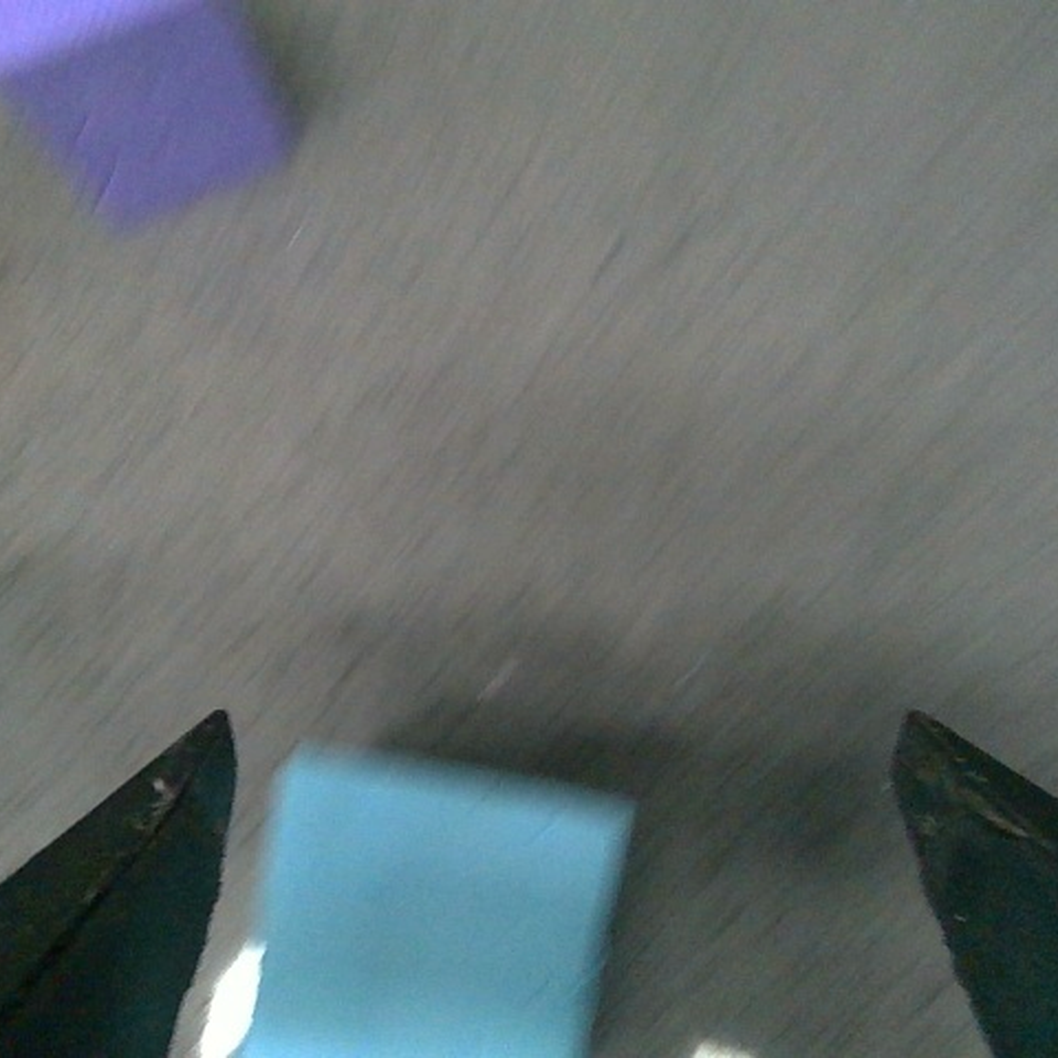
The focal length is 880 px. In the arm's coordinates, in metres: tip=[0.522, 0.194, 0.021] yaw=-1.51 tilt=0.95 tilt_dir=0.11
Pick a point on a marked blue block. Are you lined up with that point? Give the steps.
Marked blue block: at (439, 898)
Where the gripper would land, going straight down: (540, 799)
Error right in the image: about -0.017 m
Error up in the image: about -0.015 m
Image right, in the arm's axes = (cos(yaw), sin(yaw)) = (cos(-1.51), sin(-1.51)) = (0.061, -0.998)
Image up, in the arm's axes = (-sin(yaw), cos(yaw)) = (0.998, 0.061)
Move = error right * image right + error up * image up = -0.017 * (0.061, -0.998) + (-0.015) * (0.998, 0.061) = (-0.016, 0.016) m
New position = tip + move = (0.522, 0.194) + (-0.016, 0.016) = (0.506, 0.210) m
Distance to move = sqrt((-0.016)^2 + 0.016^2) = 0.023 m
Lined up (within 0.02 m)? 0.023 >= 0.02, so no
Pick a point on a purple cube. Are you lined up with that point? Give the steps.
Purple cube: at (150, 93)
Where the gripper would land, going straight down: (540, 799)
Error right in the image: about -0.098 m
Error up in the image: about 0.177 m
Image right, in the arm's axes = (cos(yaw), sin(yaw)) = (cos(-1.51), sin(-1.51)) = (0.061, -0.998)
Image up, in the arm's axes = (-sin(yaw), cos(yaw)) = (0.998, 0.061)
Move = error right * image right + error up * image up = -0.098 * (0.061, -0.998) + 0.177 * (0.998, 0.061) = (0.171, 0.109) m
New position = tip + move = (0.522, 0.194) + (0.171, 0.109) = (0.693, 0.303) m
Distance to move = sqrt(0.171^2 + 0.109^2) = 0.203 m
Lined up (within 0.02 m)? 0.203 >= 0.02, so no
